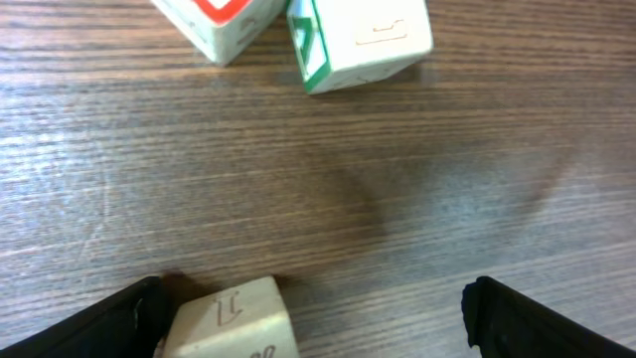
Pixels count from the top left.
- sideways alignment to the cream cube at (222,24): Left 2.1cm.
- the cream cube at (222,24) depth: 7.2cm.
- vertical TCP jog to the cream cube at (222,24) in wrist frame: Up 7.2cm.
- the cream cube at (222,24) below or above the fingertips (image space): Above.
